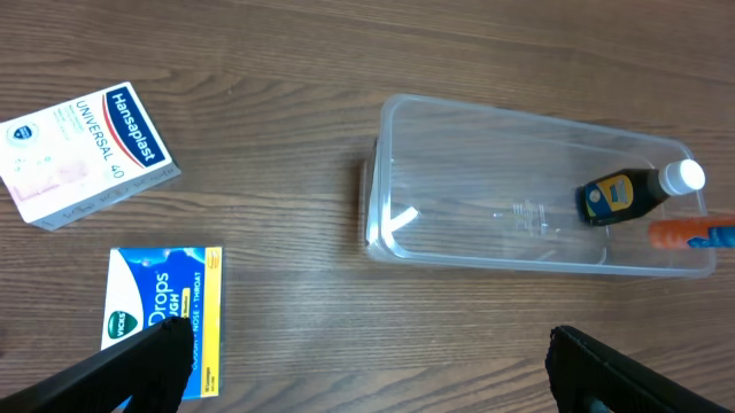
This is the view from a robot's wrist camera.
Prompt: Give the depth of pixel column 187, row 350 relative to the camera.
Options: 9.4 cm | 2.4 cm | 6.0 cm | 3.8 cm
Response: 9.4 cm

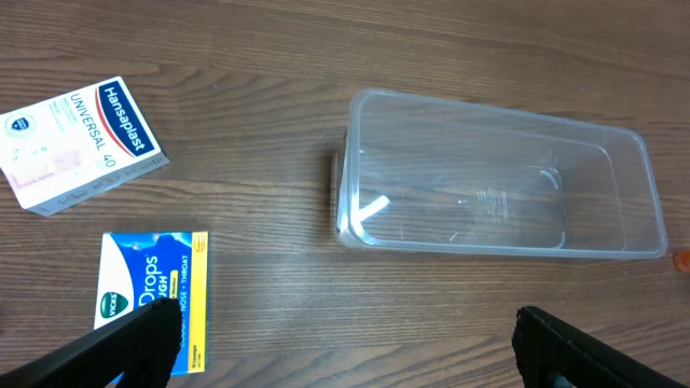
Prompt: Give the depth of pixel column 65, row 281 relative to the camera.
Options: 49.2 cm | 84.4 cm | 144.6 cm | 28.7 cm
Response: 28.7 cm

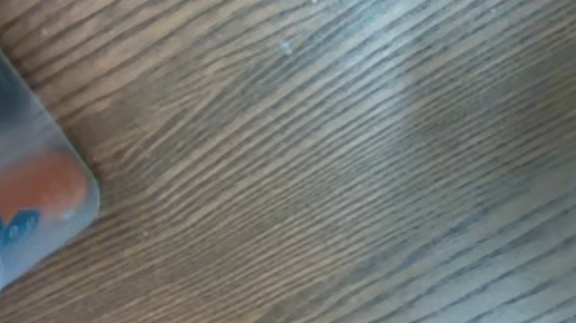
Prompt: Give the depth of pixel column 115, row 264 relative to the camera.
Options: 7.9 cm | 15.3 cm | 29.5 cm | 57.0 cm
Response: 29.5 cm

